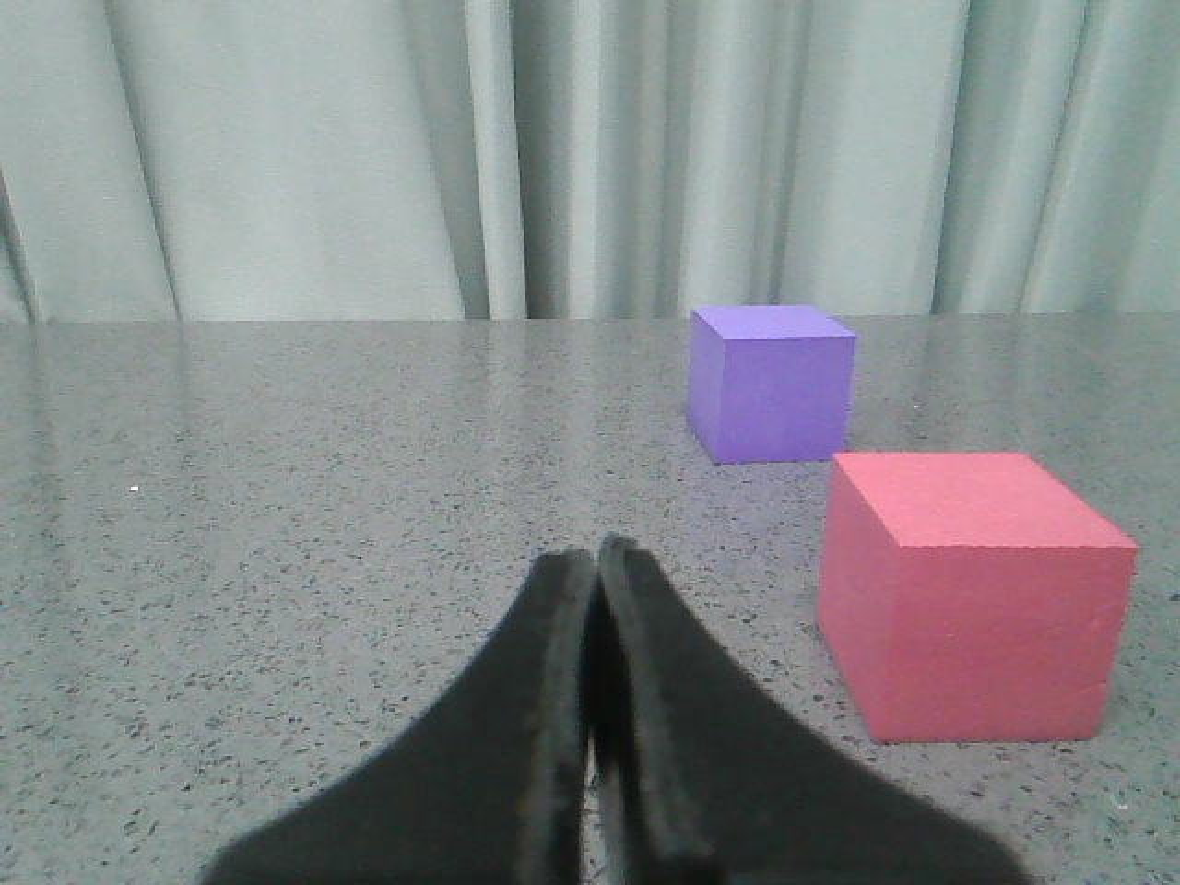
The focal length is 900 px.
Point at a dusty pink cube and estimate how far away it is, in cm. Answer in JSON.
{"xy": [978, 585], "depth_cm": 22.6}
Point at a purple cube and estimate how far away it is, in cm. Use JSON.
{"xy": [767, 367], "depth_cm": 39.9}
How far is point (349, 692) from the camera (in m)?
0.257
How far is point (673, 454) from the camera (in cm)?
42.2
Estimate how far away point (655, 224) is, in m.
0.675
